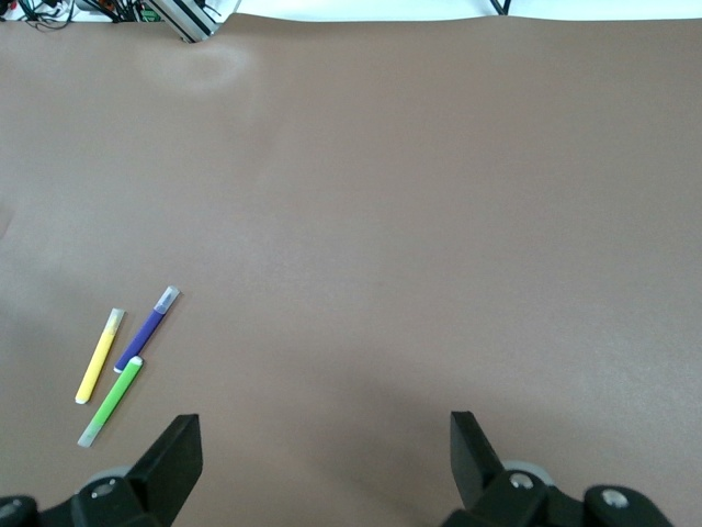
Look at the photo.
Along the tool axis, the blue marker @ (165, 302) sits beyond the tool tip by 38 cm.
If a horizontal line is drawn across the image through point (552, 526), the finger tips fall above it.
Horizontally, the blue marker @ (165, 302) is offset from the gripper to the left.
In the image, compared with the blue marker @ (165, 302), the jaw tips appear lower.
